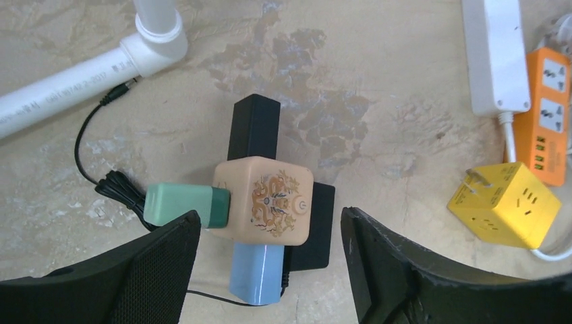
1. Horizontally in the camera view, the space between the white plastic pipe at pixel (156,46) and the plug at pixel (503,202) lies on which side of the plug at pixel (503,202), right or left?
left
2. If the plug at pixel (503,202) were pushed toward the right edge of the photo, would it get horizontally farther from the white plastic pipe at pixel (156,46)?
yes
